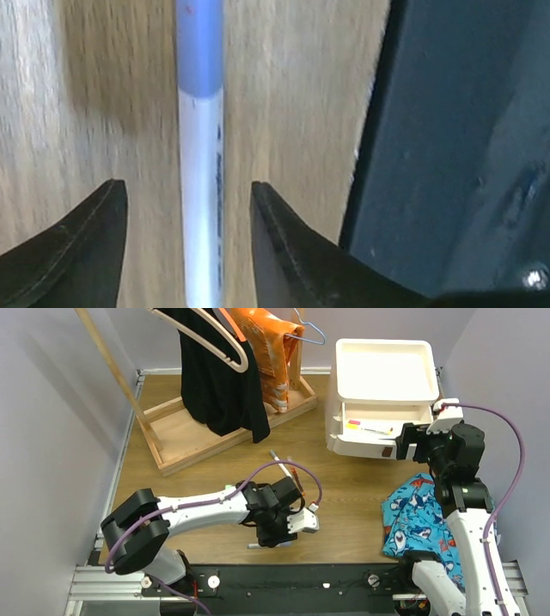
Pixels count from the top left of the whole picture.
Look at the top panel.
Measure the gap from the fingertips to the black rail at (522, 60).
4.3 inches
